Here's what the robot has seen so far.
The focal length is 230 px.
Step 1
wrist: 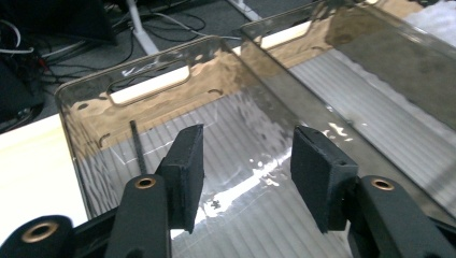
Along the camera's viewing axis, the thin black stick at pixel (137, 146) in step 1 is 0.245 meters out.
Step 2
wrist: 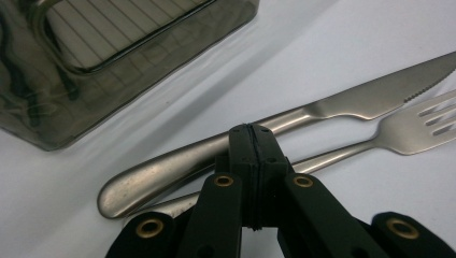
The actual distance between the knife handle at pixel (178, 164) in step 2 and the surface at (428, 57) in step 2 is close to 0.170 meters.
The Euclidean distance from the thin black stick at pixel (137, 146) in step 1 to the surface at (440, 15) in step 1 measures 0.469 meters.
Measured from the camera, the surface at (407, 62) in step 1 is 0.262 meters away.
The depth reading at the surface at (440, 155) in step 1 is 0.248 meters.
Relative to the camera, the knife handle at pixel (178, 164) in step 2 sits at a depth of 0.117 meters.
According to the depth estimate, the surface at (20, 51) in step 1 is 1.066 meters from the camera.
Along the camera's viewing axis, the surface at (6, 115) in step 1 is 1.102 meters out.
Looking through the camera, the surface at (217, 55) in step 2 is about 0.147 meters away.
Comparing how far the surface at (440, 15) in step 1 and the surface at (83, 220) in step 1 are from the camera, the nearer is the surface at (83, 220) in step 1.
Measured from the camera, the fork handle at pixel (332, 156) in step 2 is 0.121 meters away.
